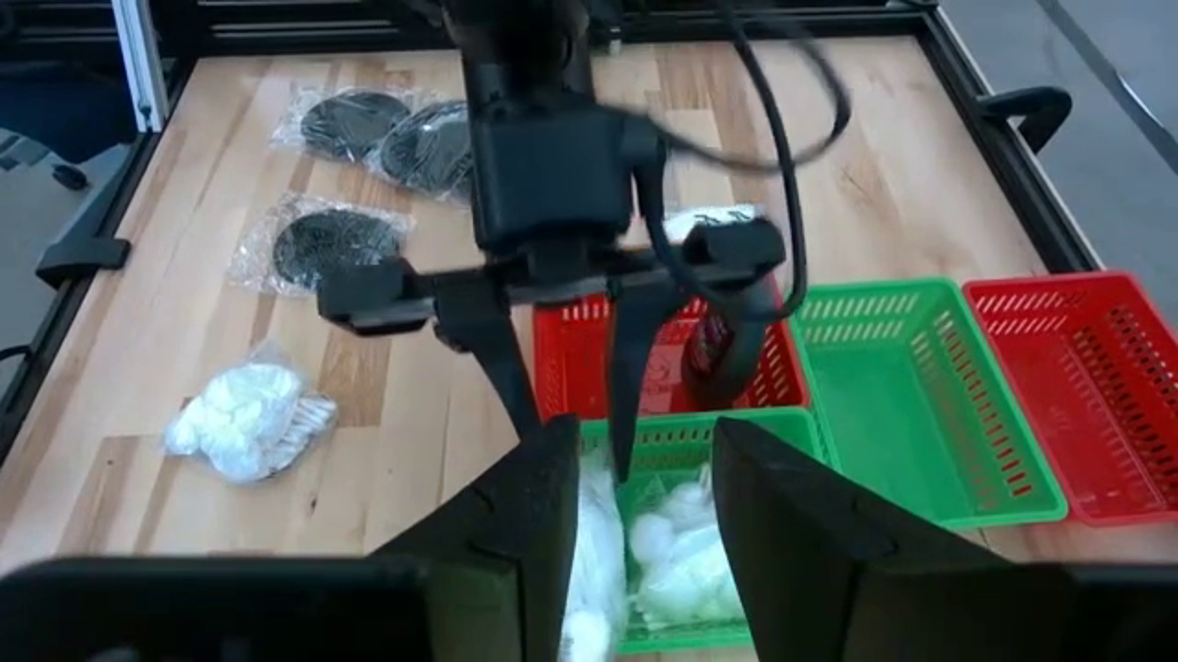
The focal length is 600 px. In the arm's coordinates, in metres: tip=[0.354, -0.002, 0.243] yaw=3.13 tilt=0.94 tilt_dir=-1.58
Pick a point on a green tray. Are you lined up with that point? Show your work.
Green tray: pixel (923, 423)
Spot straight below the gripper: (611, 602)
Offset right in the image ≈ 0.206 m
Offset up in the image ≈ 0.119 m
Image right, in the arm's axes = (cos(yaw), sin(yaw)) = (cos(3.13), sin(3.13)) = (-1.000, 0.012)
Image up, in the arm's axes = (-sin(yaw), cos(yaw)) = (-0.012, -1.000)
Move = offset right * image right + offset up * image up = 0.206 * (-1.000, 0.012) + 0.119 * (-0.012, -1.000) = (-0.207, -0.117) m
Goal = tip + move = (0.354, -0.002) + (-0.207, -0.117) = (0.147, -0.119) m
Distance to move = sqrt((-0.207)^2 + (-0.117)^2) = 0.238 m
Lined up (within 0.02 m)? 0.238 >= 0.02, so no
